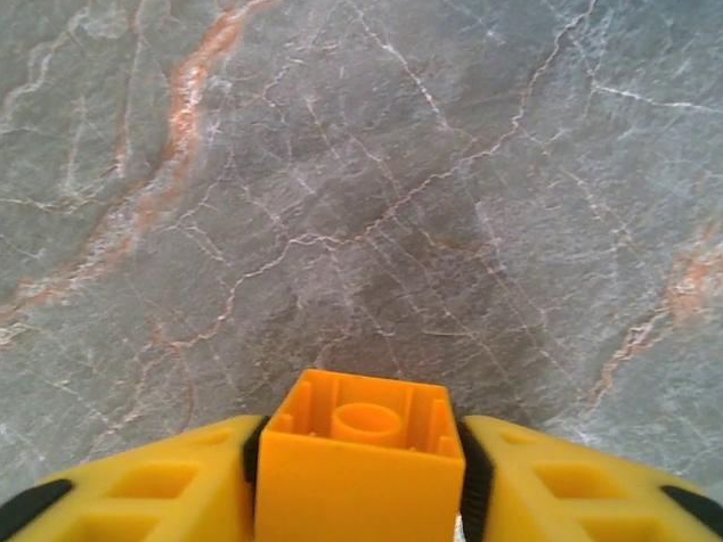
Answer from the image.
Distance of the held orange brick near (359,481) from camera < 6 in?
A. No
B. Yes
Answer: B
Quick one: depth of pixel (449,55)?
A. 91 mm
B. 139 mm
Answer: A
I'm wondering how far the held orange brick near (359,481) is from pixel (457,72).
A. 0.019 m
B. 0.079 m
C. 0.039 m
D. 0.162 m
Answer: B
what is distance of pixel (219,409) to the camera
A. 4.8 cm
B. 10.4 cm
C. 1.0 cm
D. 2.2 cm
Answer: B
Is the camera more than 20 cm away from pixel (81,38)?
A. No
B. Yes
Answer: A
